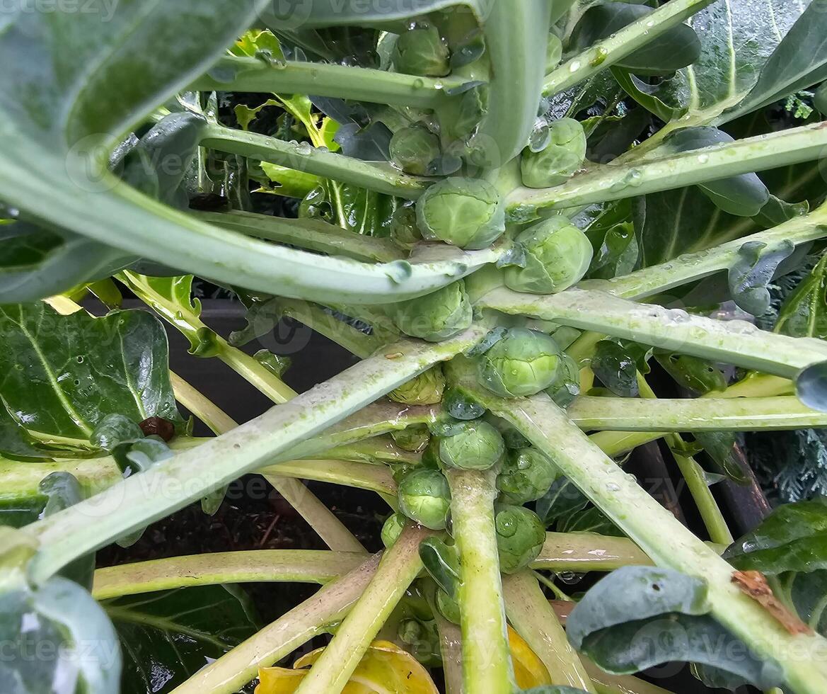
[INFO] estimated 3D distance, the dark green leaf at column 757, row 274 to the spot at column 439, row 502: 14.2 cm
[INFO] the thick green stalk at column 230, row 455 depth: 25.6 cm
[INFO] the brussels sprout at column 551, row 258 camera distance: 30.4 cm
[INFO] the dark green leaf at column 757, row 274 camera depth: 31.1 cm
